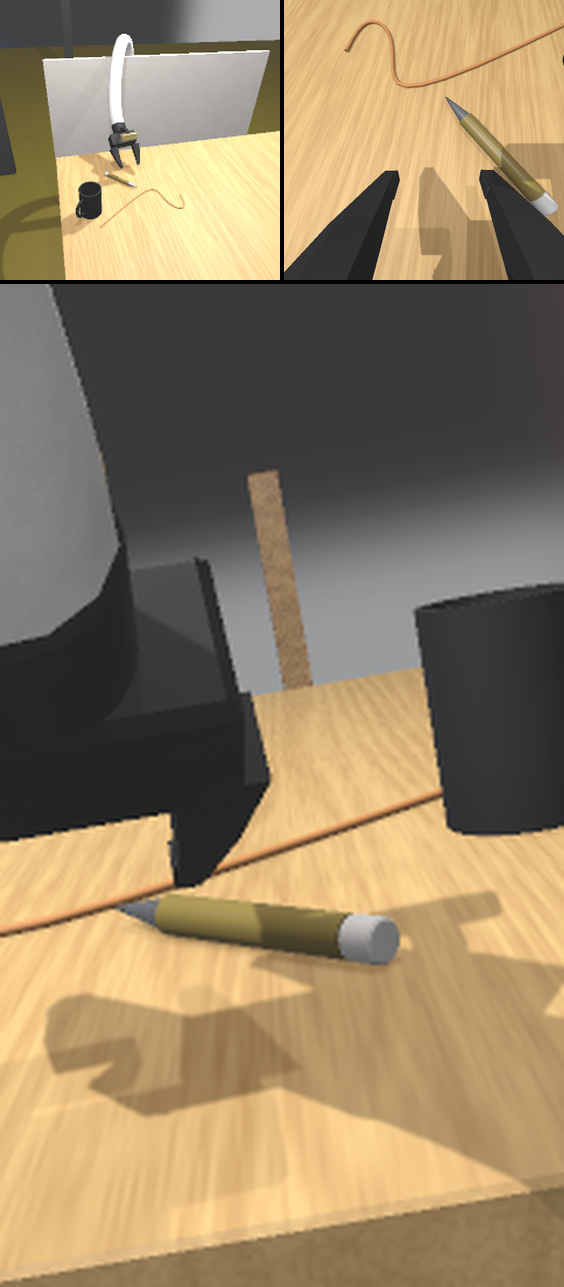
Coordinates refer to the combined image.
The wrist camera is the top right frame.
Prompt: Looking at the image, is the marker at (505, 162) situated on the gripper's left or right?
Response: right

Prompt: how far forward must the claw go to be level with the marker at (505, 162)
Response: approx. 2.3 centimeters

